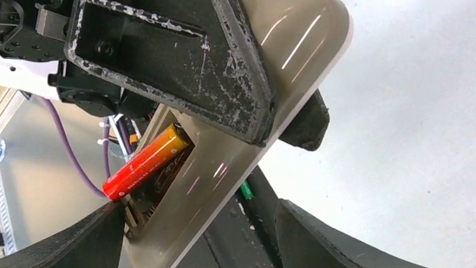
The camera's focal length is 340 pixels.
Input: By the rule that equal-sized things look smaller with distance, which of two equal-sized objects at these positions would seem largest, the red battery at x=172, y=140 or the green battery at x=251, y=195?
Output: the red battery
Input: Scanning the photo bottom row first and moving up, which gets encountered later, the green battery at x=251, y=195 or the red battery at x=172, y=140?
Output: the red battery
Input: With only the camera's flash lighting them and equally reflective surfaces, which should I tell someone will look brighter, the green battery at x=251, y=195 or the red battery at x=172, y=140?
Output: the red battery
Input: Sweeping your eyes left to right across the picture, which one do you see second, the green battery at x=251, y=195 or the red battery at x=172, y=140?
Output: the green battery
